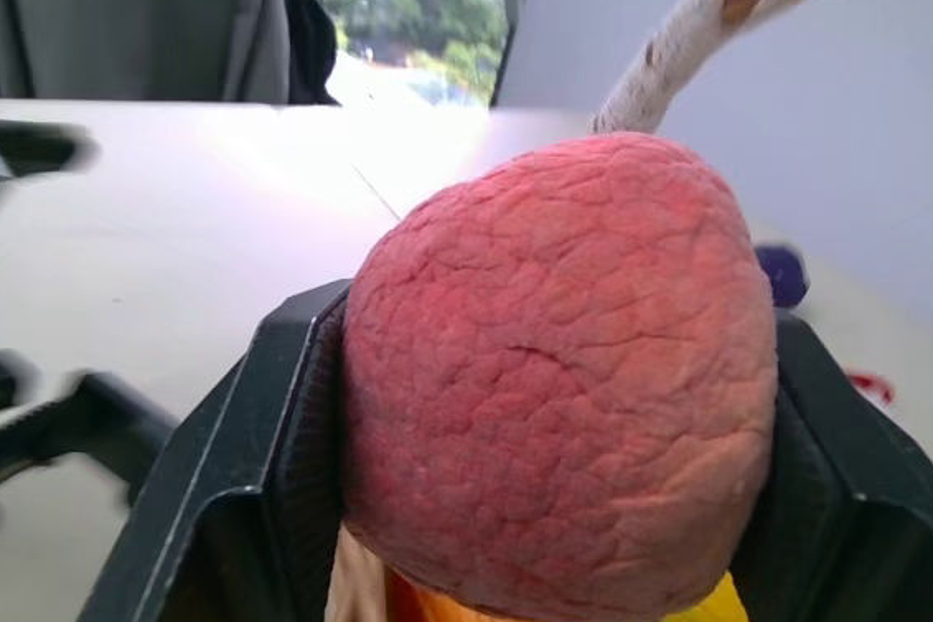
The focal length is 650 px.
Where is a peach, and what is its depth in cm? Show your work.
Location: (557, 376)
Endpoints: (346, 379), (775, 379)
Span in the image = 775 - 346 = 429 px
True span: about 4.5 cm
Distance from the camera = focal length * true span / span in the image = 650 * 4.5 / 429 = 6.8 cm
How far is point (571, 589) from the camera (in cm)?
6.5
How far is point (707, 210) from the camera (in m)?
0.070
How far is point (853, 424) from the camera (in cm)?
6.2
